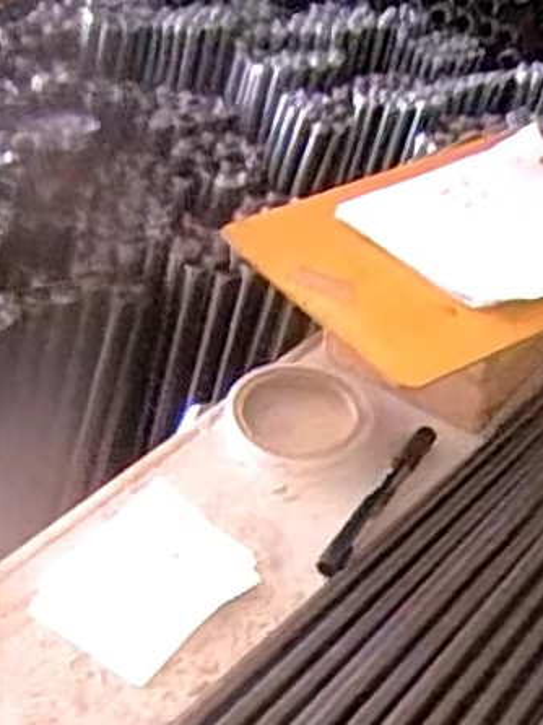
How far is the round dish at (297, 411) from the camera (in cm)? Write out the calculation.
Edges: (230, 410), (363, 410)
Real size ≈ 9.0 cm
Size in pixels = 363 − 230 = 133 px
Focal length ≈ 1050 px
Depth = focal length × real size ÷ size in pixels = 1050 × 9.0 ÷ 133 = 71.1 cm
